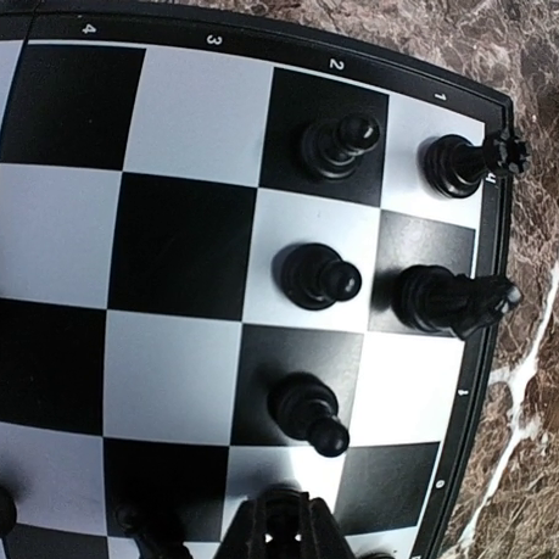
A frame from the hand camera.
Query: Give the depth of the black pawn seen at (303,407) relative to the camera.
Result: 0.09m
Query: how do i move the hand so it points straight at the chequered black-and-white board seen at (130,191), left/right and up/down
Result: left: 0.03m; up: 0.07m
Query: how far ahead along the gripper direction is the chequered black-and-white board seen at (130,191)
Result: 0.03m
